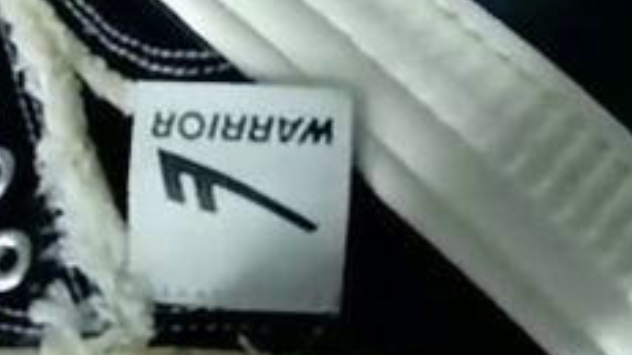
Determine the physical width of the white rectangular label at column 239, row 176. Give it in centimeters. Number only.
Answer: 3.5
